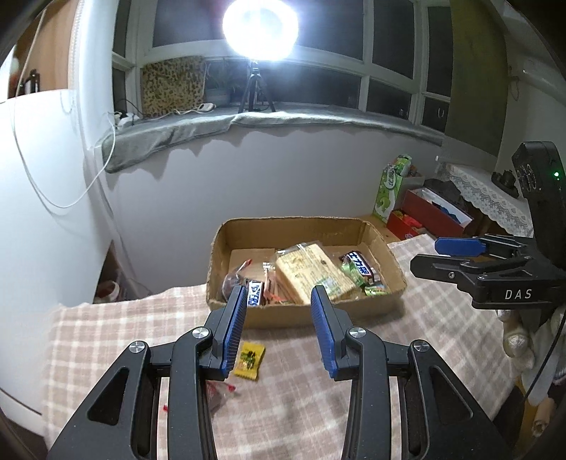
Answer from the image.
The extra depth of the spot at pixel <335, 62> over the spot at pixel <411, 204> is 35.0 cm.
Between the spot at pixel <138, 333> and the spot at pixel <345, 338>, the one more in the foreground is the spot at pixel <345, 338>.
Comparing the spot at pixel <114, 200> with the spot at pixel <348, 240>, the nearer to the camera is the spot at pixel <348, 240>.
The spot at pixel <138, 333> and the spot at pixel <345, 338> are 29.4 cm apart.
